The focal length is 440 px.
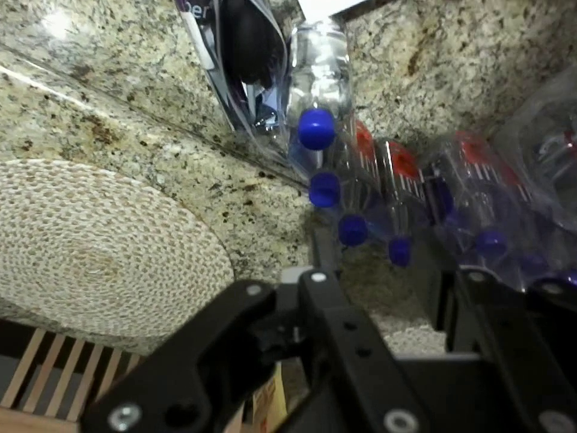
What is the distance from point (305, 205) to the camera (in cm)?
51.8

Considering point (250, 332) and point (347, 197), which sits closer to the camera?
point (250, 332)

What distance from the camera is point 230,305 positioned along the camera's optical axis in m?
0.112

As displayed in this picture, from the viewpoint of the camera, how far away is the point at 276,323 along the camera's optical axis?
0.386ft

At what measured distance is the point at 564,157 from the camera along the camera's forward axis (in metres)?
0.498

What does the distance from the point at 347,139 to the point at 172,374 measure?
0.362 m

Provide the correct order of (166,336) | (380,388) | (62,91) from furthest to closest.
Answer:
(166,336), (62,91), (380,388)

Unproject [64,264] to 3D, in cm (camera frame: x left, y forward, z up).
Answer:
(30.9, 61.4, -6.7)

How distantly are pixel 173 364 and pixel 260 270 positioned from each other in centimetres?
51.9

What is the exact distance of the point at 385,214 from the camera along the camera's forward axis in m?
0.489

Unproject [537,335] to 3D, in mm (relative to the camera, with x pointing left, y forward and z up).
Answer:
(-54, 94, -26)

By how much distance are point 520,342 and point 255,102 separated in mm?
408

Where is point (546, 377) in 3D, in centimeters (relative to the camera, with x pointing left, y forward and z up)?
(-4.6, 7.9, -2.9)

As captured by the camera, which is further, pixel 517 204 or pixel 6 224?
pixel 6 224

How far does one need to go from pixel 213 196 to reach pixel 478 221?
0.295 metres

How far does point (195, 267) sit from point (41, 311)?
299mm

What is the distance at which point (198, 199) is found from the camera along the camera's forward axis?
0.513 m

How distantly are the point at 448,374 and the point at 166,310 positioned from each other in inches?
25.54

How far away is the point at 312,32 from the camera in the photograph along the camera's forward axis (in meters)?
0.427

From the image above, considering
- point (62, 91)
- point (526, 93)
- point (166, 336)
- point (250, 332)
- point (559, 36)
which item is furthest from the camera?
point (166, 336)

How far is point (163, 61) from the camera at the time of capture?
516mm

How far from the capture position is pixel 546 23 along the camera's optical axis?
0.464 meters

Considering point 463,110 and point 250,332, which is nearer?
point 250,332
